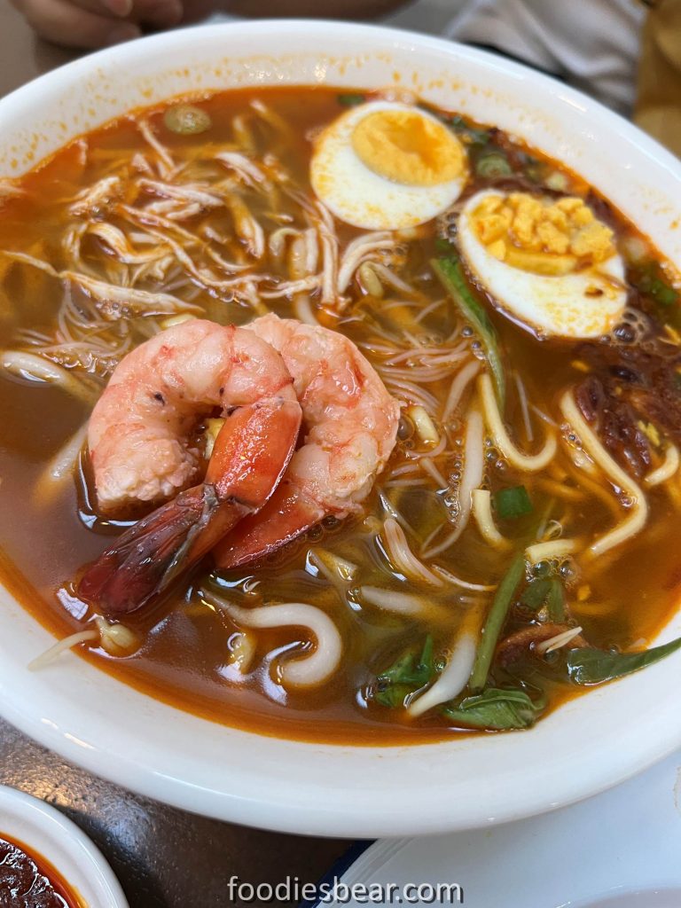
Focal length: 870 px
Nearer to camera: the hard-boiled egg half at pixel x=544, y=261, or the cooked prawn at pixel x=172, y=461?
the cooked prawn
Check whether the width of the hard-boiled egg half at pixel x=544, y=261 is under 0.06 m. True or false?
true
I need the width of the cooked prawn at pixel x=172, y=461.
around 0.040 m
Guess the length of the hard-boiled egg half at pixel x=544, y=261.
around 0.055 m
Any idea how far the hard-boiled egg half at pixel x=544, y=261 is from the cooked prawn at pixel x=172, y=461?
around 0.129 m
